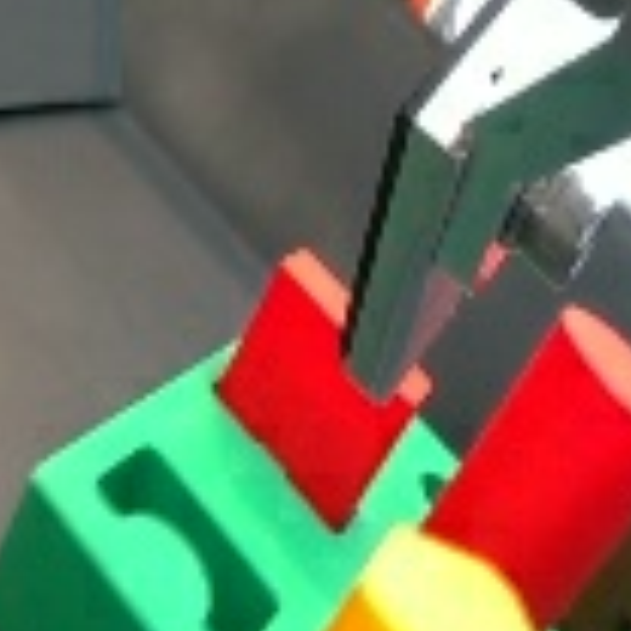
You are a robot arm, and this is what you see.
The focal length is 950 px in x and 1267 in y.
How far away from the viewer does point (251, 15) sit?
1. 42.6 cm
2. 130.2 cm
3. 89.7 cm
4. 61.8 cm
4
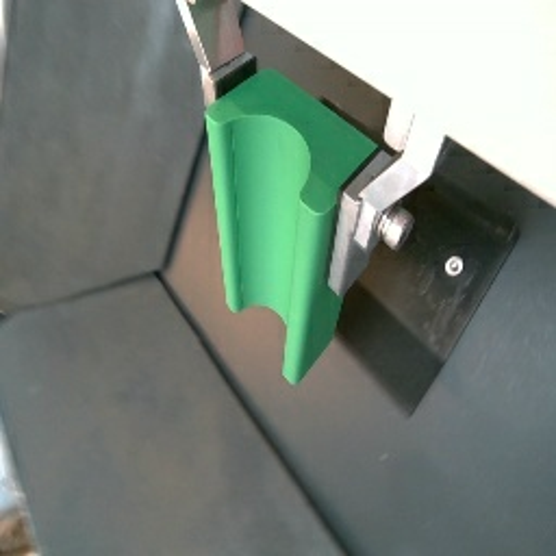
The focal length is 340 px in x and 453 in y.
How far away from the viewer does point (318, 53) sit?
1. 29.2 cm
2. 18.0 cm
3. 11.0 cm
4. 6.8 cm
1
